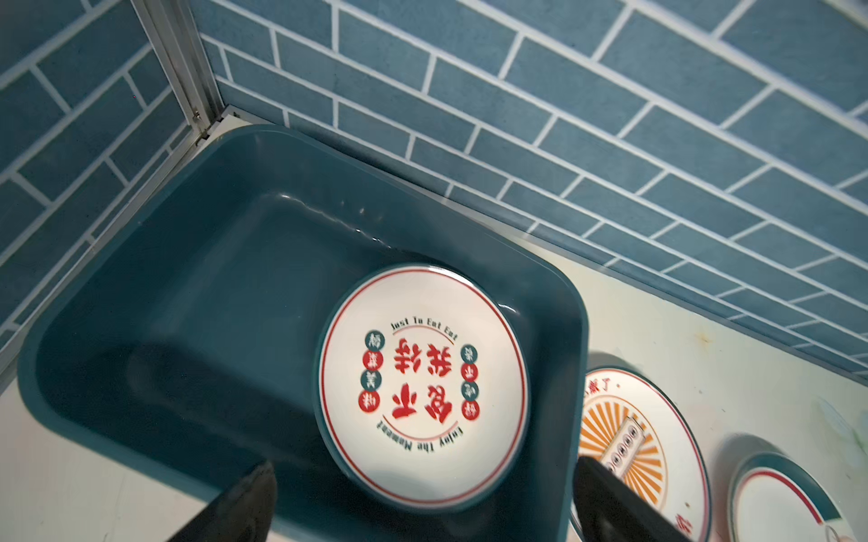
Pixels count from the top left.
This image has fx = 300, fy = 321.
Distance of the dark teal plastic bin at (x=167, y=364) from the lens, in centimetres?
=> 24.4 cm or so.
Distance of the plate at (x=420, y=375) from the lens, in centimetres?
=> 27.4 cm or so.
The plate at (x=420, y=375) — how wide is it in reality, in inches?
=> Something like 7.3 in.
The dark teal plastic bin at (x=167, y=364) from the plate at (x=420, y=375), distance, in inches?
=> Roughly 8.1 in in a straight line.
